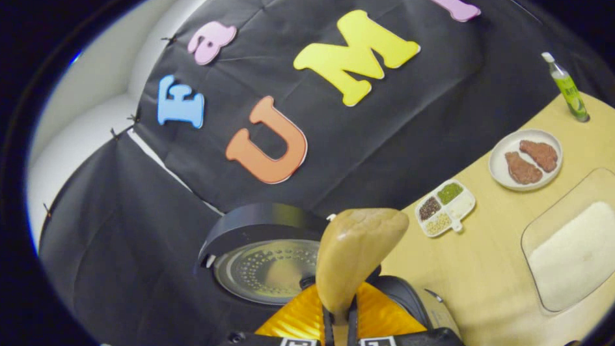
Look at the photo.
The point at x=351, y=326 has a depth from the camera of 6.9 centimeters.
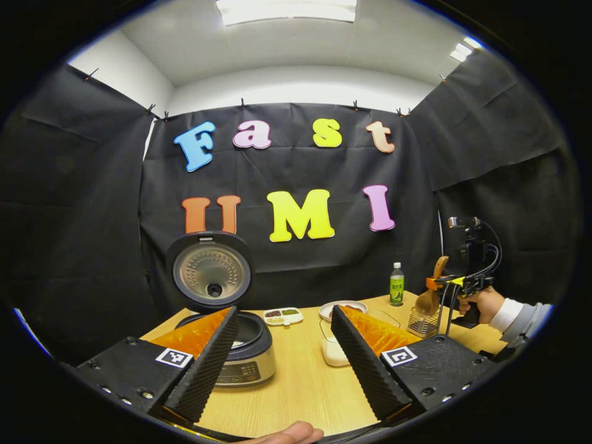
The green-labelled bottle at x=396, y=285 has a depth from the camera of 71.4 centimeters.
